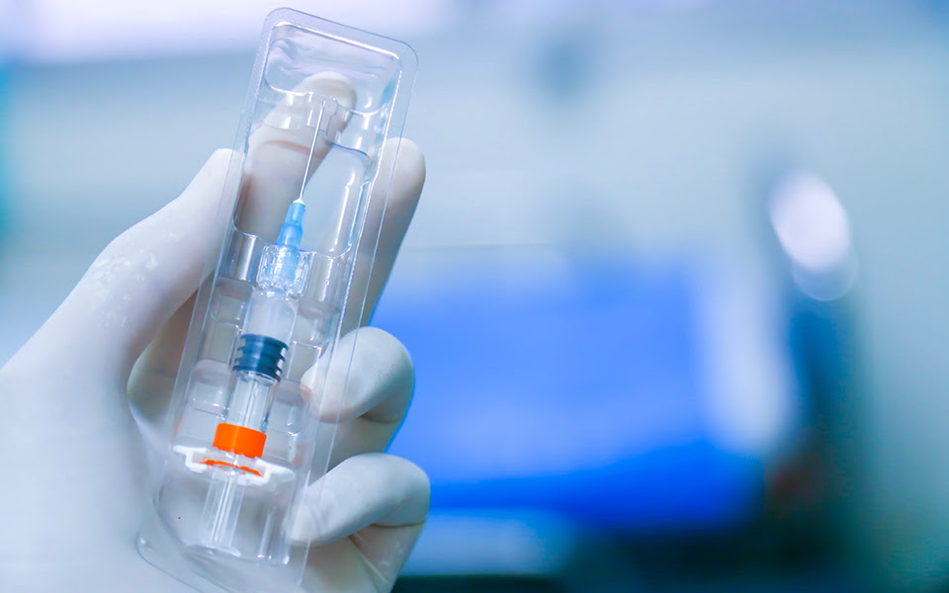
Operator: please estimate depth for the syringe at pixel x=254, y=383
Measure in cm. Format: JSON
Robot: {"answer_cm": 25.1}
